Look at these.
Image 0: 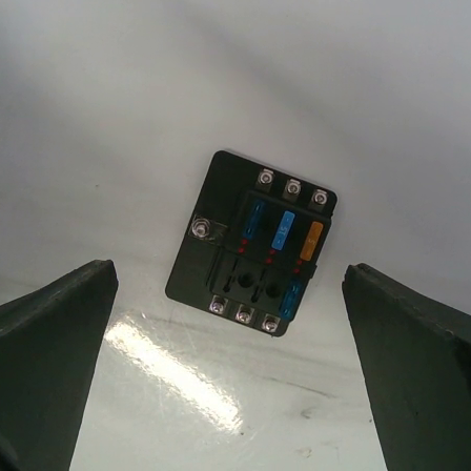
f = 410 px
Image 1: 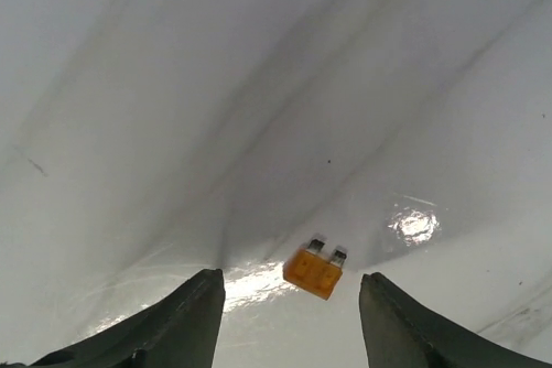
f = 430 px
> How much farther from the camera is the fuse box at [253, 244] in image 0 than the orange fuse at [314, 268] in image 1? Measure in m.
0.054 meters
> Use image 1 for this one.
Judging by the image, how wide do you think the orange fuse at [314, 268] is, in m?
0.019 meters
